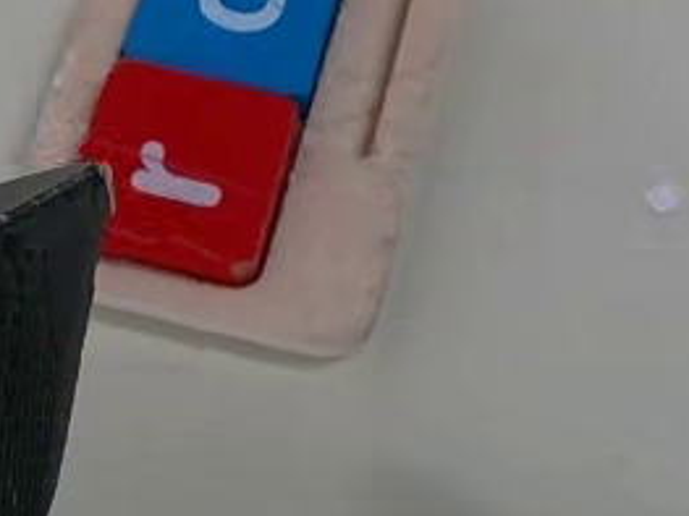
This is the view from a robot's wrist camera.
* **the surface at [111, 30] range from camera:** 18 centimeters
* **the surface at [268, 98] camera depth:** 17 centimeters
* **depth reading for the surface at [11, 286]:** 8 centimeters
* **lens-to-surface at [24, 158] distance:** 17 centimeters
